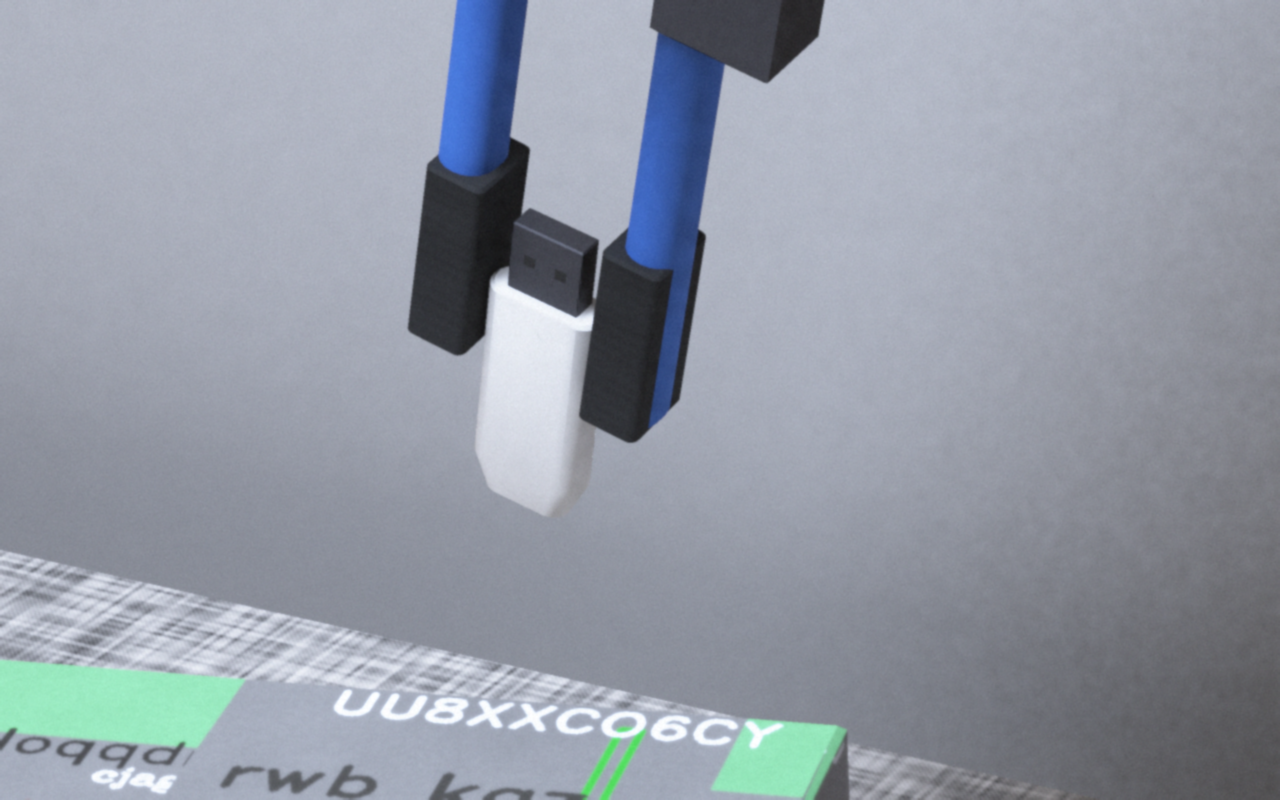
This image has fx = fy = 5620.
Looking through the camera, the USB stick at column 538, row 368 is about 81.3 cm away.
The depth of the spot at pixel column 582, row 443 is 81.9 cm.
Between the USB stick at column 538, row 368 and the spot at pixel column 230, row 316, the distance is 33.7 cm.
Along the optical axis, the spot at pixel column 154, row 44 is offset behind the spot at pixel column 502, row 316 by 31.5 cm.
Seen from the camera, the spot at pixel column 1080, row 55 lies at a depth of 101.5 cm.
